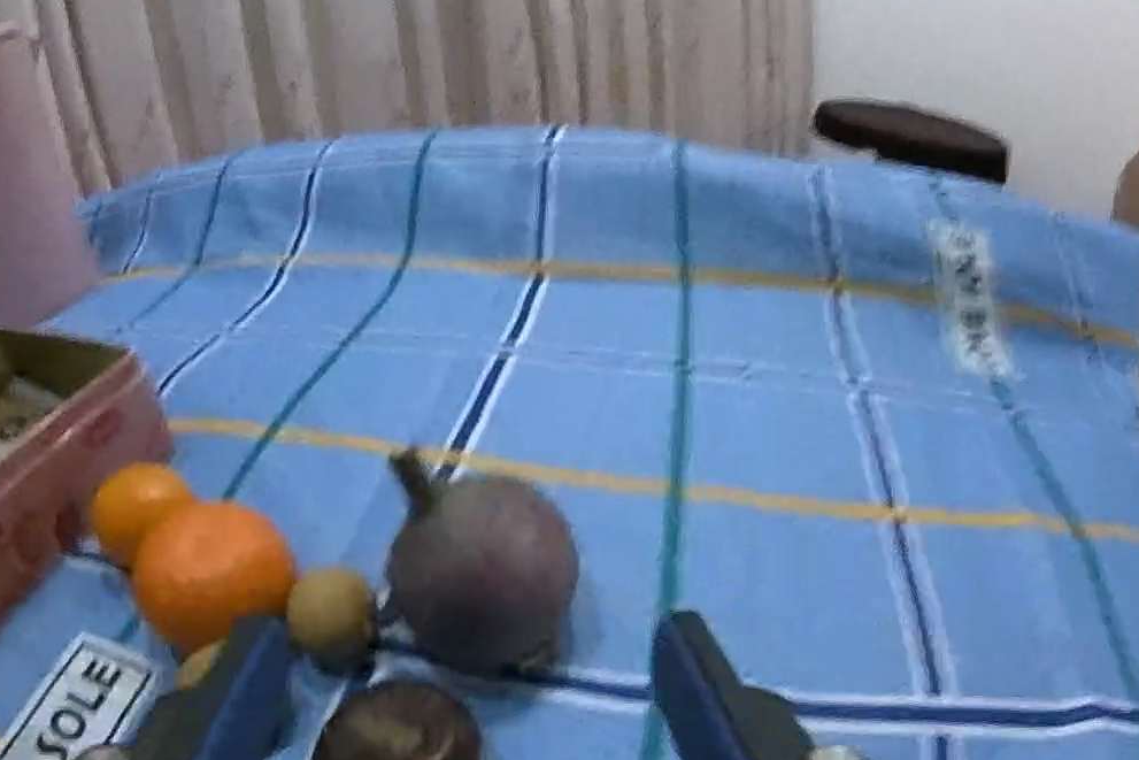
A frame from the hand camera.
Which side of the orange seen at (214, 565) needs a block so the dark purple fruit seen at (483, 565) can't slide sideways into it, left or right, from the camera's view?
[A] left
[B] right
B
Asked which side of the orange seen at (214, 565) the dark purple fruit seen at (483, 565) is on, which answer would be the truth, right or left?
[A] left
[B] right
B
